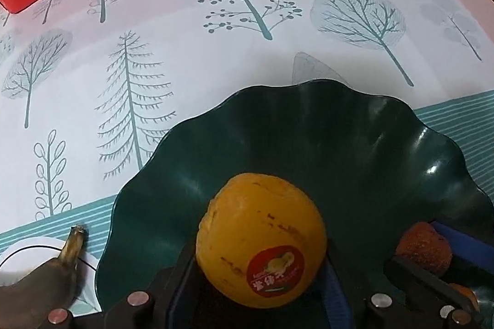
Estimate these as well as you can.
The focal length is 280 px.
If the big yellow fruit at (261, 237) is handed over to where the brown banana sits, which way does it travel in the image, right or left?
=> left
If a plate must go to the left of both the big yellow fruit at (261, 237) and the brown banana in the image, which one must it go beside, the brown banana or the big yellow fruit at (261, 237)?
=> the brown banana
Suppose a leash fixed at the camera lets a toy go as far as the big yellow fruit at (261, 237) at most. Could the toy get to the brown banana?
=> no
